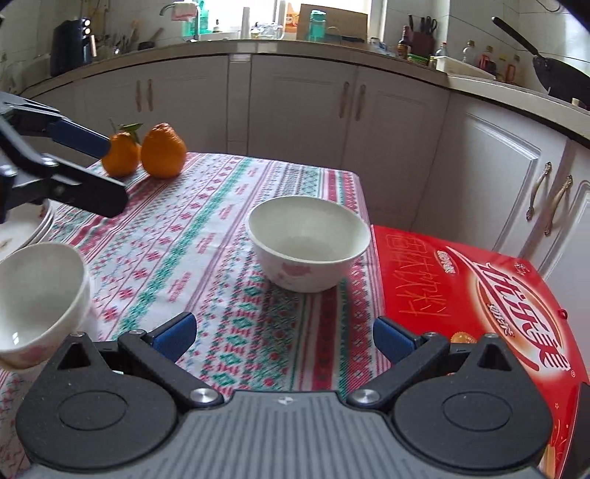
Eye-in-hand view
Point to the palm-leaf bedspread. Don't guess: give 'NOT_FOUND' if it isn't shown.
NOT_FOUND

What is the distance between the camera and the red box at (x=490, y=295)? Measure in cm. Don't guess: give 'NOT_FOUND' if it isn't shown.
27.8cm.

Say which is more distant from the camera: the surface at (x=166, y=320) or the surface at (x=139, y=172).
The surface at (x=139, y=172).

distance camera the surface at (x=114, y=53)
Measure in cm.
94.9cm.

